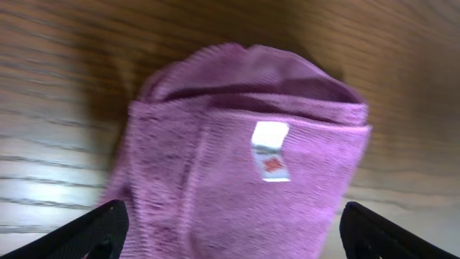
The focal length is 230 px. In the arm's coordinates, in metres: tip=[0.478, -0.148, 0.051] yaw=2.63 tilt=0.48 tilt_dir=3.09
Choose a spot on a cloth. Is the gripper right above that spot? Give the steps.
Cloth: at (208, 212)
Spot straight below the gripper: (200, 175)
Gap right in the picture ≈ 0.006 m
Gap up in the picture ≈ -0.027 m
Picture right, in the arm's axes = (cos(yaw), sin(yaw)) = (cos(2.63), sin(2.63)) = (-0.872, 0.490)
Picture up, in the arm's axes = (-sin(yaw), cos(yaw)) = (-0.490, -0.872)
Move = gap right · picture right + gap up · picture up = 0.006 · (-0.872, 0.490) + (-0.027) · (-0.490, -0.872) = (0.008, 0.026) m
New position = tip + move = (0.478, -0.148) + (0.008, 0.026) = (0.486, -0.122) m
Distance to move = √(0.008² + 0.026²) = 0.027 m
Lined up (within 0.02 m)? 0.027 ≥ 0.02, so no
